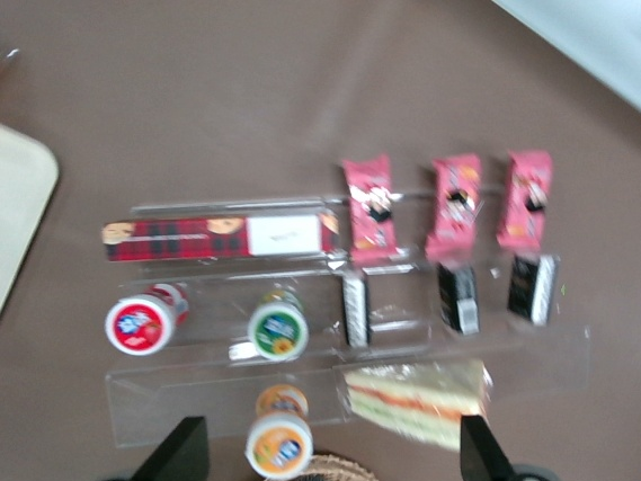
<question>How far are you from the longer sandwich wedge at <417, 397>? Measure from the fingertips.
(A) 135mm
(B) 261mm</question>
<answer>(B)</answer>
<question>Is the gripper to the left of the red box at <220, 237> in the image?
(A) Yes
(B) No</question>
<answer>(B)</answer>
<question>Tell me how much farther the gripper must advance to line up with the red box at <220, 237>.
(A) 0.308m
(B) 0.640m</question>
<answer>(A)</answer>
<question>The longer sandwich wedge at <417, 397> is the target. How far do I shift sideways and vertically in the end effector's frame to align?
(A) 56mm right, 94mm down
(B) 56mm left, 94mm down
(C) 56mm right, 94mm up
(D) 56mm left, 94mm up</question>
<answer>(A)</answer>
